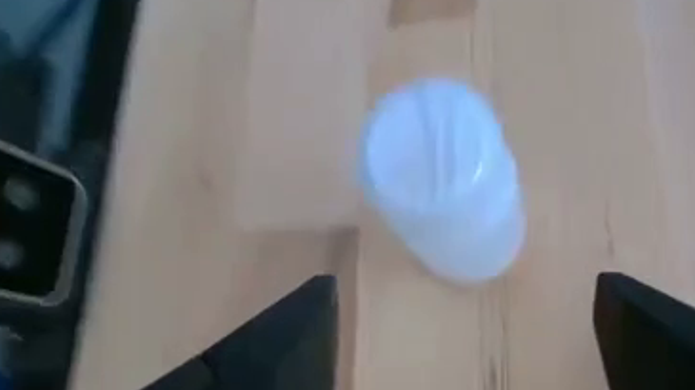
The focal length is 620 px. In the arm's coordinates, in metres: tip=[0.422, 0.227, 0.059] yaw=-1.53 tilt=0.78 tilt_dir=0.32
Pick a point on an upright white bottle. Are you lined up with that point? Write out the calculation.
Upright white bottle: at (444, 202)
Where the gripper would land if it went straight down: (519, 347)
Offset right in the image ~ -0.006 m
Offset up in the image ~ 0.020 m
Image right, in the arm's axes = (cos(yaw), sin(yaw)) = (cos(-1.53), sin(-1.53)) = (0.041, -0.999)
Image up, in the arm's axes = (-sin(yaw), cos(yaw)) = (0.999, 0.041)
Move = offset right * image right + offset up * image up = -0.006 * (0.041, -0.999) + 0.020 * (0.999, 0.041) = (0.020, 0.007) m
Target = tip + move = (0.422, 0.227) + (0.020, 0.007) = (0.442, 0.234) m
Length of the move = sqrt(0.020**2 + 0.007**2) = 0.021 m
Lined up (within 0.02 m)? 0.021 >= 0.02, so no
